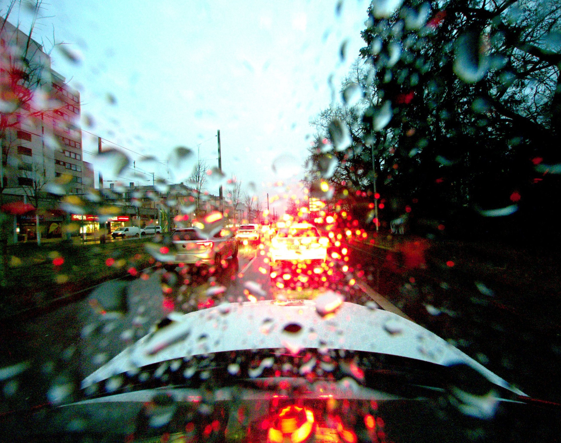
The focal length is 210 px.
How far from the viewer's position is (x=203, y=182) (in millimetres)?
14426

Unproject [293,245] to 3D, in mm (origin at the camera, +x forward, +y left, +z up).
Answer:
(6253, -272, -742)

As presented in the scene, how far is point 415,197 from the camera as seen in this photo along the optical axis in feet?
29.0

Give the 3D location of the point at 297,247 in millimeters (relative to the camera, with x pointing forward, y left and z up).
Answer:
(6246, -398, -810)

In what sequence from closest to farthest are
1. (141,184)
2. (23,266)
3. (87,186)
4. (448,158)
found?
(448,158) → (23,266) → (141,184) → (87,186)

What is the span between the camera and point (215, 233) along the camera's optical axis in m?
6.74

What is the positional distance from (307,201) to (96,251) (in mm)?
35564

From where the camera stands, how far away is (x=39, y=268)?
7426mm

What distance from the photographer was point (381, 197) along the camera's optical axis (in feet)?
43.4

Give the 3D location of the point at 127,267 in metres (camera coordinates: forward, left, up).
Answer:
(6.93, 5.19, -1.52)

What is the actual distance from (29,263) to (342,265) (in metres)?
12.3

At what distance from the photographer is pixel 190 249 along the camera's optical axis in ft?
20.5

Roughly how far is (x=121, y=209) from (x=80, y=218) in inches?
324

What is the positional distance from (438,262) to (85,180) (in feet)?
273

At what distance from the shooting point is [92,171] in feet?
206

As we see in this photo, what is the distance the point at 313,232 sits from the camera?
247 inches

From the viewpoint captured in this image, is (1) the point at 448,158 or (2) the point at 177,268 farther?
(1) the point at 448,158

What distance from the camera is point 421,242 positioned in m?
7.13

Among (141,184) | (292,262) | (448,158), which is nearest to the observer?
(292,262)

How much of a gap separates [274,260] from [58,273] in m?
6.60

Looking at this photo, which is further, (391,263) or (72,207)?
(72,207)

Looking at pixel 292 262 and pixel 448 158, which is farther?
pixel 448 158

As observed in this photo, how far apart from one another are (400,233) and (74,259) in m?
13.8
